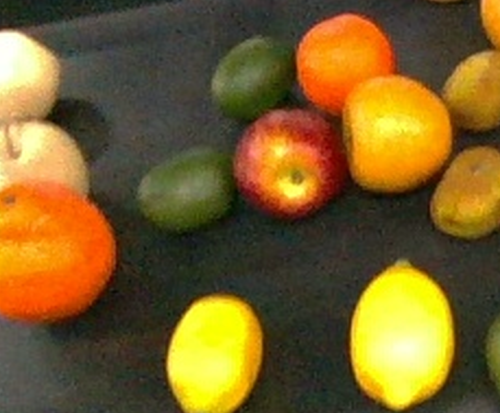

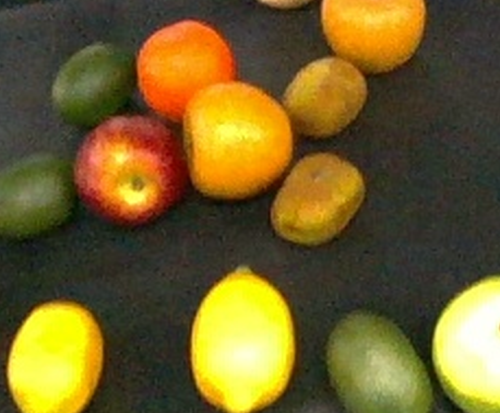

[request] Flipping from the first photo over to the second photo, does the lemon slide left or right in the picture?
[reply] left
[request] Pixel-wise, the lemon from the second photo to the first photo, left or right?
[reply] right
